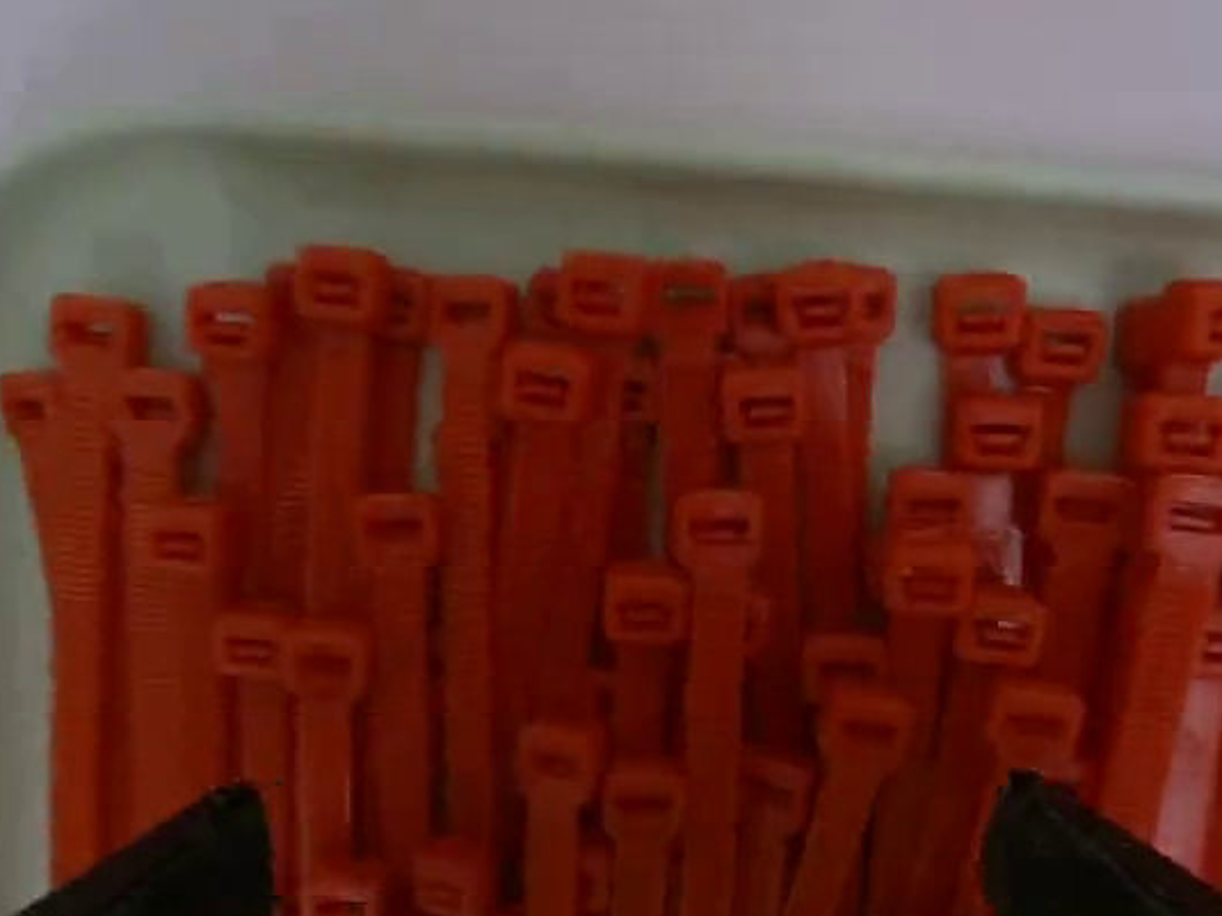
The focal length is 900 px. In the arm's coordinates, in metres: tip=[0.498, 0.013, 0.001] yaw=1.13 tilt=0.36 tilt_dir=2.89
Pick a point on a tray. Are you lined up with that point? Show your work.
Tray: at (140, 213)
Where the gripper would land: (635, 786)
Offset right in the image: about -0.058 m
Offset up in the image: about 0.068 m
Image right, in the arm's axes = (cos(yaw), sin(yaw)) = (cos(1.13), sin(1.13)) = (0.427, 0.904)
Image up, in the arm's axes = (-sin(yaw), cos(yaw)) = (-0.904, 0.427)
Move = offset right * image right + offset up * image up = -0.058 * (0.427, 0.904) + 0.068 * (-0.904, 0.427) = (-0.086, -0.023) m
New position = tip + move = (0.498, 0.013) + (-0.086, -0.023) = (0.412, -0.010) m
Length of the move = sqrt((-0.086)^2 + (-0.023)^2) = 0.089 m
Lined up (within 0.02 m)? 0.089 >= 0.02, so no
